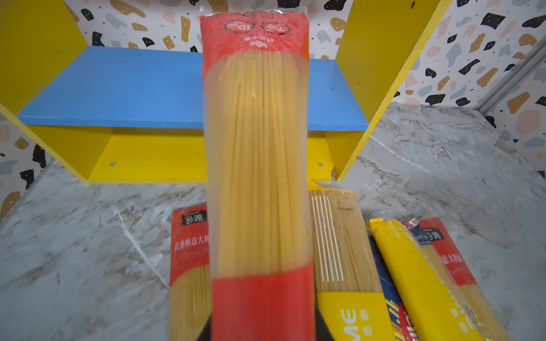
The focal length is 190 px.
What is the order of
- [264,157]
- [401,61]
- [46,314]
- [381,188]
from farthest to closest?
[381,188] → [46,314] → [401,61] → [264,157]

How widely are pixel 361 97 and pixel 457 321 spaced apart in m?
0.298

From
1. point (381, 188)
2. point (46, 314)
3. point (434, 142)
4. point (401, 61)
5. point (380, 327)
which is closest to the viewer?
point (380, 327)

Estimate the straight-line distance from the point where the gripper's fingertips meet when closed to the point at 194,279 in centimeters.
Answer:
21.4

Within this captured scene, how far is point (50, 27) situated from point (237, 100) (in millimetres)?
440

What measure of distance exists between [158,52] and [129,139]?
0.593 feet

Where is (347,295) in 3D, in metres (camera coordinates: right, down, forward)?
(0.089, 0.124, 0.217)

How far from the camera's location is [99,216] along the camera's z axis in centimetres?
33.4

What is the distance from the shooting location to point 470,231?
36.8 cm

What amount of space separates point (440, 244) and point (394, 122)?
1.145 feet

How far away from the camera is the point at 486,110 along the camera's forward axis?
0.626 m

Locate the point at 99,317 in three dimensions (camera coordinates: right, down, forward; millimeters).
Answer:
(-231, 176, 259)

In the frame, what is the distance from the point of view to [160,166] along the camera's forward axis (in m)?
0.388

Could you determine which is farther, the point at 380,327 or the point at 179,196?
the point at 179,196

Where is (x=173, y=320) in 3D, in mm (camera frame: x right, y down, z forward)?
(-122, 167, 242)

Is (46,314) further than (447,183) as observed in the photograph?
No

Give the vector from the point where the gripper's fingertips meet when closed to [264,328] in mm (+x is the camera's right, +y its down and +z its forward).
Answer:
(-1, -11, -40)

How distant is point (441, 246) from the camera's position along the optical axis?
310 mm

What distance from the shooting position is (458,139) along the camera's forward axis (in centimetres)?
51.9

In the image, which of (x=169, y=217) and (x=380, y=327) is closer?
(x=380, y=327)

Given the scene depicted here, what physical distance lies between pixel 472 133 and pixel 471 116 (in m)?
0.089

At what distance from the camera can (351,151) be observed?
1.129 feet

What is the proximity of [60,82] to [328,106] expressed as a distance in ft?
1.385

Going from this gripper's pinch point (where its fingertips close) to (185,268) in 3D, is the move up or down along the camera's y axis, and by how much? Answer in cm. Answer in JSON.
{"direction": "down", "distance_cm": 6.8}

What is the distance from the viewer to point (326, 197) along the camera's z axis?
0.938 ft

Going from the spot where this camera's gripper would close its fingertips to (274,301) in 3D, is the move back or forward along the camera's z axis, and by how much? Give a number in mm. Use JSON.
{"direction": "back", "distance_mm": 38}

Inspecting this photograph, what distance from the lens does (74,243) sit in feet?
1.009
